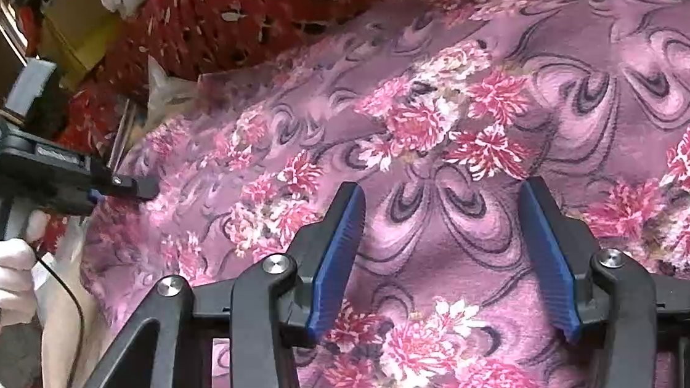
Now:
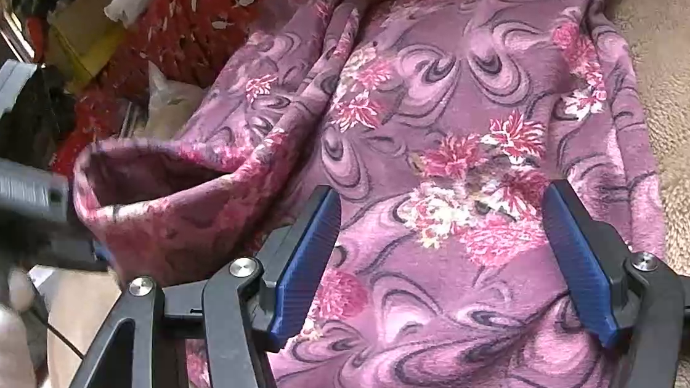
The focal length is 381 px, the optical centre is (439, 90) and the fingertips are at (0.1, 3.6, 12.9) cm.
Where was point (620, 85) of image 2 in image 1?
out of view
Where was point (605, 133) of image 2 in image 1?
out of view
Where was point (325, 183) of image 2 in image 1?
[453, 244]
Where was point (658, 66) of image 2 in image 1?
out of view
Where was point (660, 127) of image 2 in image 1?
out of view
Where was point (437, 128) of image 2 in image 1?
[603, 175]
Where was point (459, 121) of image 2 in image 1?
[631, 164]
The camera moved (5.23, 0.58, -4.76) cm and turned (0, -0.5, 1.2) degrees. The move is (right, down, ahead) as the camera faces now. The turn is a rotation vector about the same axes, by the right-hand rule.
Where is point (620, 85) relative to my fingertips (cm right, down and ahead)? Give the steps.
Same point in image 1: out of view, so can't triangulate
Estimated depth ≈ 13.6 cm
Right of the camera ≈ 7.1 cm
Down from the camera ≈ -0.2 cm
Offset = (right, down, depth) - fingertips = (7.1, -0.2, 13.6) - (0.1, 3.6, 12.9) = (7.0, -3.8, 0.7) cm
Between the fingers? no
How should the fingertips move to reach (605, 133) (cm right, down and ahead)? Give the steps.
Same point in image 1: out of view, so can't triangulate
Estimated depth ≈ 12.6 cm
Right of the camera ≈ 5.9 cm
Down from the camera ≈ 1.5 cm
Offset = (right, down, depth) - fingertips = (5.9, 1.5, 12.6) - (0.1, 3.6, 12.9) = (5.8, -2.1, -0.3) cm
Between the fingers? no
